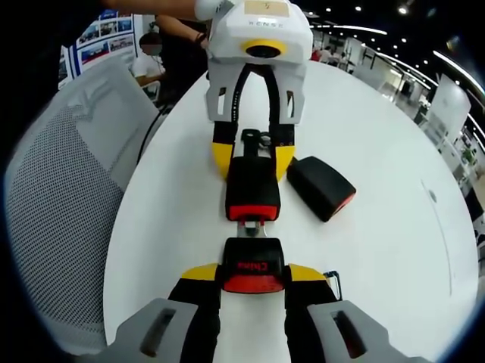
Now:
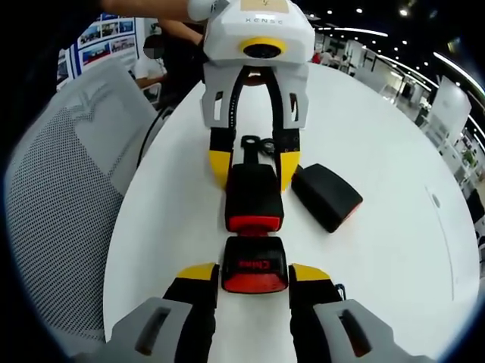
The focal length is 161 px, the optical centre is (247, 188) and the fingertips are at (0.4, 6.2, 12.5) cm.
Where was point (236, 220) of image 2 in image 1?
[236, 209]
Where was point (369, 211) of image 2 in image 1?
[364, 203]
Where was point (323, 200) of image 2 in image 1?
[316, 189]
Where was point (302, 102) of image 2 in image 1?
[298, 99]
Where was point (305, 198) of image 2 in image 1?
[299, 188]
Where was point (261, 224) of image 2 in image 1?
[260, 213]
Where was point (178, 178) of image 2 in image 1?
[179, 171]
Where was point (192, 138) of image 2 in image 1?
[191, 134]
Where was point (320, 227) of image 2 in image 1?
[314, 216]
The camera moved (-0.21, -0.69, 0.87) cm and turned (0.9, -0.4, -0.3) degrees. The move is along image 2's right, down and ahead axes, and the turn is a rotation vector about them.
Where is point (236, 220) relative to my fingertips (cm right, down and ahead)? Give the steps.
In image 1: (236, 209)
Lens distortion: small
With the camera's turn undone = (236, 209) rotated by (-0.9, 0.4, 0.3) degrees = (237, 212)
Disparity in y = 212 − 220 = -8 px, too small to triangulate
Depth ≈ 13.3 cm
Right of the camera = (x − centre x) × depth ÷ focal length = (236 − 247) × 13.3 ÷ 161 = -0.9 cm
Down from the camera = (y − centre y) × depth ÷ focal length = (220 − 188) × 13.3 ÷ 161 = 2.6 cm
From the fingertips = (right, down, depth) − fingertips = (-0.9, 2.6, 13.3) − (0.4, 6.2, 12.5) = (-1.3, -3.6, 0.8) cm
Between the fingers? no
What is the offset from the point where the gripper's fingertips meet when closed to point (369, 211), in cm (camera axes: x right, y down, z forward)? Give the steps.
In image 1: (364, 203)
Lens distortion: too large to triangulate
Depth ≈ 17.0 cm
Right of the camera ≈ 16.3 cm
Down from the camera ≈ 3.1 cm
From the fingertips = (right, down, depth) − fingertips = (16.3, 3.1, 17.0) − (0.4, 6.2, 12.5) = (15.9, -3.1, 4.5) cm
Between the fingers? no
